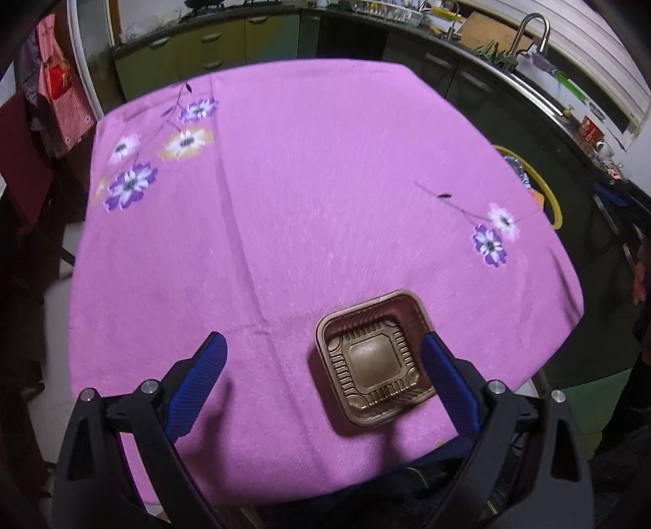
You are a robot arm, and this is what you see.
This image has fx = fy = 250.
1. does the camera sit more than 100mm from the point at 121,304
Yep.
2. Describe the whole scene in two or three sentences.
The view looks down at a kitchen table with a pink cloth decorated with purple, white and yellow flowers, and an empty brown tray sits near its front edge. Two dark gripper fingers with blue pads come in from the bottom of the frame. Behind the table are green cabinets, a dark countertop and a sink with a curved metal faucet.
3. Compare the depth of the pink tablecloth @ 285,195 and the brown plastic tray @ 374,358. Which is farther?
The pink tablecloth, it's more distant.
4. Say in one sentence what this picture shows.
A two-fingered gripper with blue pads reaches toward an empty brown plastic tray on a table covered with a pink flowered cloth.
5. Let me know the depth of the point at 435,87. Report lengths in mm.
I'd say 731mm.
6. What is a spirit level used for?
It is used to check whether a surface is perfectly horizontal or vertical.
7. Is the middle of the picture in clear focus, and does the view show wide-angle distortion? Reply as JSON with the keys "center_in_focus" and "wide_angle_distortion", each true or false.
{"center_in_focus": true, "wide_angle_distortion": true}
